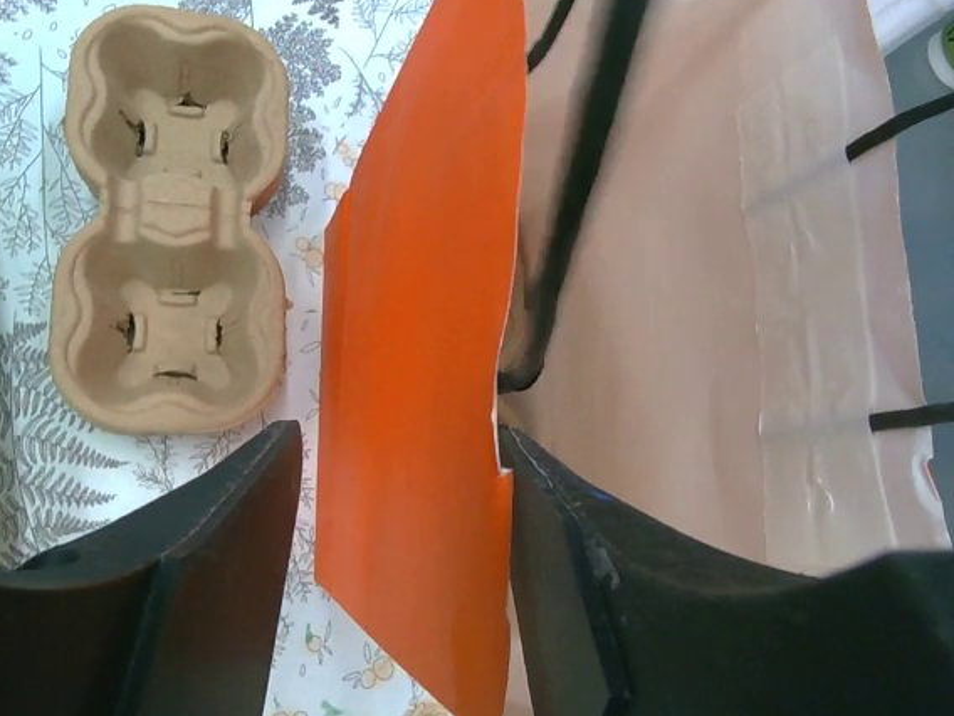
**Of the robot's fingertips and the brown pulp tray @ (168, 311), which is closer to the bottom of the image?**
the robot's fingertips

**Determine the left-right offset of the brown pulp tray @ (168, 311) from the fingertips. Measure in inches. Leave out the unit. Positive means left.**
4.9

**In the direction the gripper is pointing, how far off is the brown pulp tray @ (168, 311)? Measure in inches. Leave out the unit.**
6.3

